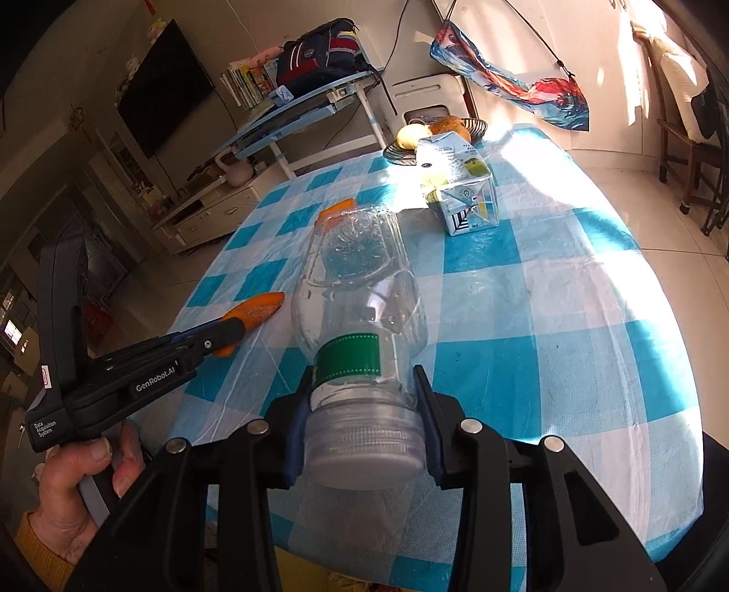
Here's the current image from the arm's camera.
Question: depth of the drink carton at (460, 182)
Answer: Approximately 17.3 cm.

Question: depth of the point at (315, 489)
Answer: Approximately 11.8 cm.

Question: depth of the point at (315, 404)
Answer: Approximately 9.1 cm.

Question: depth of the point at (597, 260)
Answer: Approximately 13.0 cm.

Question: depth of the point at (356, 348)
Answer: Approximately 9.7 cm.

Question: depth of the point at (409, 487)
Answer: Approximately 10.3 cm.

